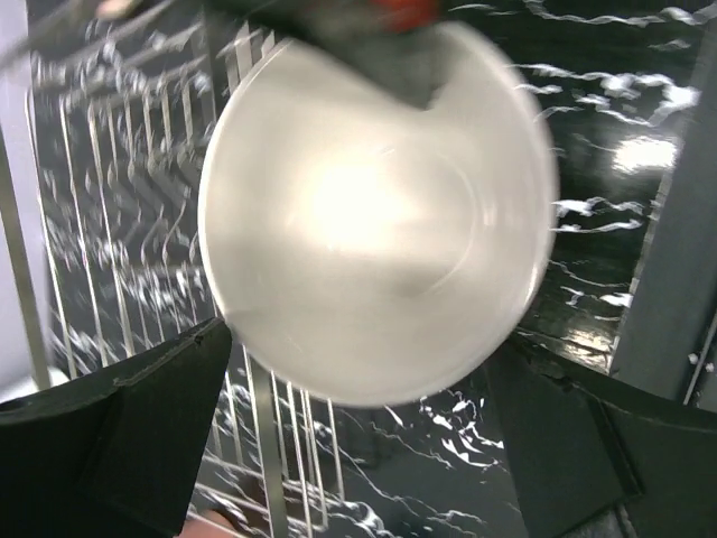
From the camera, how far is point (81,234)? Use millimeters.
about 553 mm

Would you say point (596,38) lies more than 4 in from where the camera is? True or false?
true

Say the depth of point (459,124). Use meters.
about 0.144 m

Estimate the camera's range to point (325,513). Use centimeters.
about 39.2 cm

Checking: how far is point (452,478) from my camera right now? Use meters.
about 0.315 m

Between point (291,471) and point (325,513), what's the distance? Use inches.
about 1.9 in

